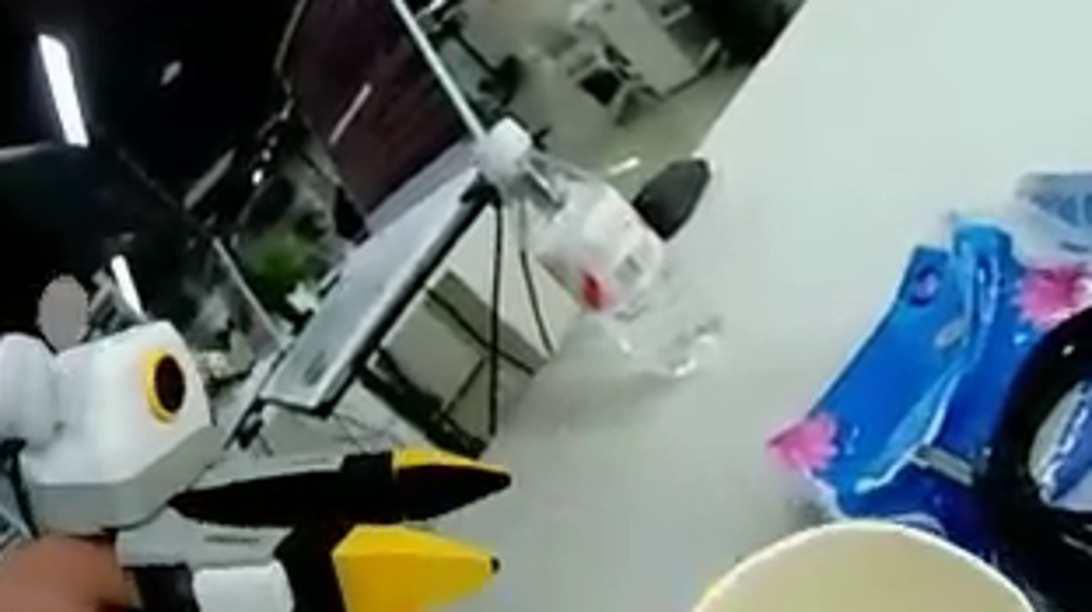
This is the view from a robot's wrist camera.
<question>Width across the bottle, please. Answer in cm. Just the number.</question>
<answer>5.7</answer>
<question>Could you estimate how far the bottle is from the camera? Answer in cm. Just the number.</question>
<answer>38.9</answer>
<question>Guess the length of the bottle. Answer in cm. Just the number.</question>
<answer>17.9</answer>
